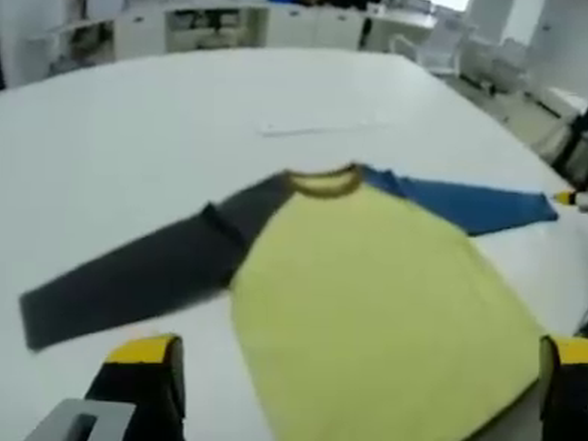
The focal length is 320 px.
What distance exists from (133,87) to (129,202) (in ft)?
1.572

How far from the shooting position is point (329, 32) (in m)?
2.199

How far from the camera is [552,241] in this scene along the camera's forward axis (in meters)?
0.447

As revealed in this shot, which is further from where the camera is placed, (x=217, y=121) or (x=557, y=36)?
(x=557, y=36)

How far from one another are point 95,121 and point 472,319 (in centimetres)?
81.1

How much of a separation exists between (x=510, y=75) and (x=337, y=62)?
290.4cm

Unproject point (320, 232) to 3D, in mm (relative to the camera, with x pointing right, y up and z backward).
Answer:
(36, -16, -427)

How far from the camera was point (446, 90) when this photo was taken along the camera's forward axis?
37.43 inches

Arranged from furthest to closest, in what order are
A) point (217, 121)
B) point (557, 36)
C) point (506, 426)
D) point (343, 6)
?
point (557, 36) > point (343, 6) > point (217, 121) > point (506, 426)

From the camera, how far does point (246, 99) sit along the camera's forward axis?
71.0 cm

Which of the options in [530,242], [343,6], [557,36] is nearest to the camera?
[530,242]

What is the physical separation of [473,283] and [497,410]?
0.184 m

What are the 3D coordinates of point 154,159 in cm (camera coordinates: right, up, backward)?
(-25.2, 10.3, -52.1)

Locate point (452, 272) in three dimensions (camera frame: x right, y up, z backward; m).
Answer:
(0.213, -0.074, -0.390)

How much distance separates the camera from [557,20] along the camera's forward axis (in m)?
2.801

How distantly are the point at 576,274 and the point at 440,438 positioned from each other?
0.407 metres

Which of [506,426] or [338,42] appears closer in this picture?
[506,426]

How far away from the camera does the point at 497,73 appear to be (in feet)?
8.874

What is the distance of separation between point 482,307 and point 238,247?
12.80 inches

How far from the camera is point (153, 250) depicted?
0.384 m

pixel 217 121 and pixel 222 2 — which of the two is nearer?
pixel 217 121

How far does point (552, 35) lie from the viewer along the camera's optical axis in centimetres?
298.6

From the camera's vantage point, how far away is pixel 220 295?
35.3 centimetres
